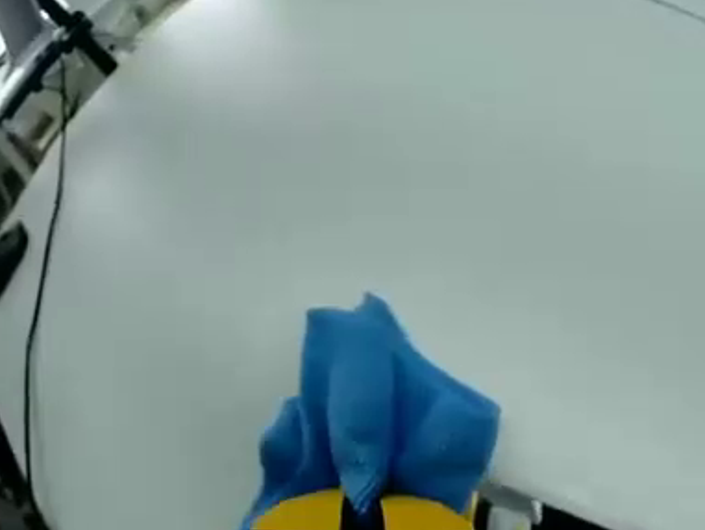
Operator: What's the camera depth reading for pixel (x=513, y=484)?
Robot: 0.11 m from the camera.
Operator: At what distance from the camera does pixel (x=391, y=288) appear?
Robot: It's about 0.16 m away.
Operator: How far are pixel (x=189, y=523) and pixel (x=604, y=399) from each other?
Robot: Roughly 0.18 m.
Operator: How much distance separates the camera from pixel (x=210, y=441)?
Robot: 0.15 m, roughly.
Operator: From where the camera is, is pixel (x=169, y=136) the more distant one compared to pixel (x=189, y=523)? Reply YES or NO.
Robot: YES
